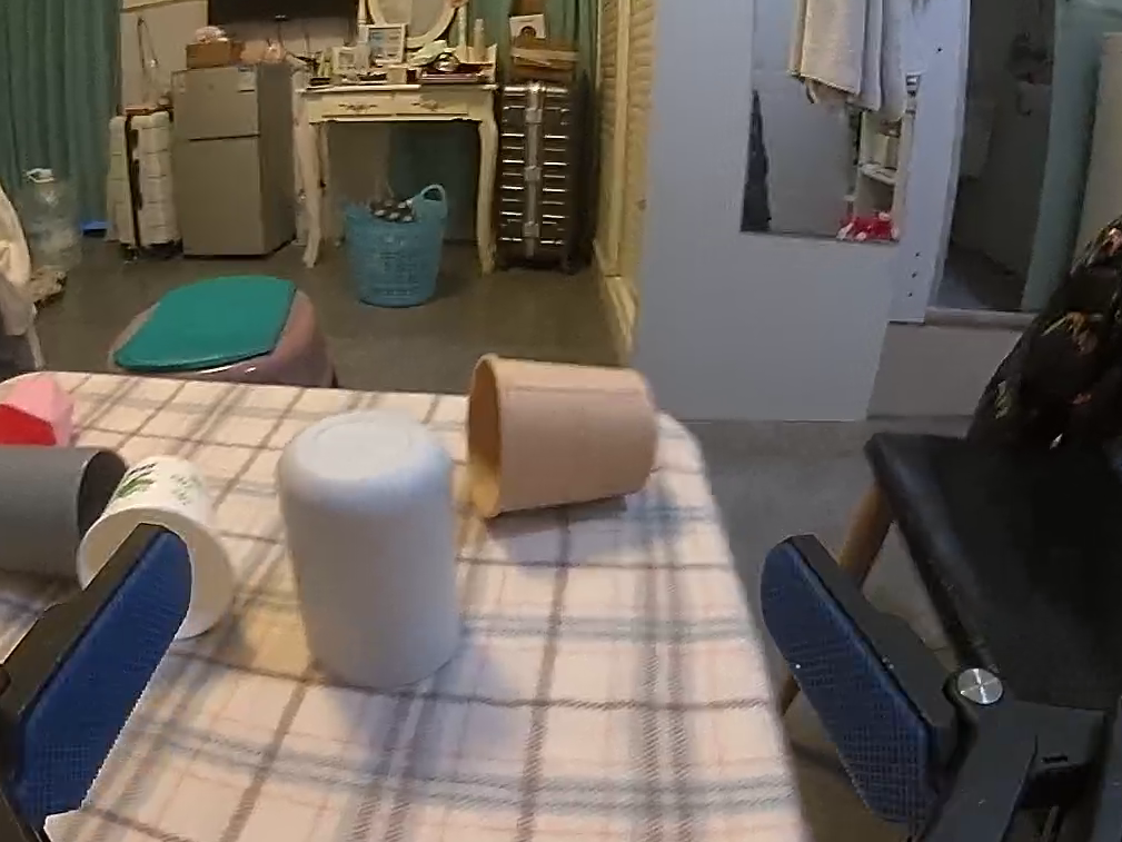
In the photo, is the tan cup at column 559, row 434 further right or further left than the plain white cup at column 370, row 551?
Answer:
right
Is the plain white cup at column 370, row 551 under 11 centimetres across?
Answer:
yes
Is the tan cup at column 559, row 434 too wide for the robot's fingers, which open to 5 centimetres?
Answer:
yes
Does the tan cup at column 559, row 434 have to move farther from or closer to the camera to get to the plain white cup at column 370, row 551?
Answer:
closer
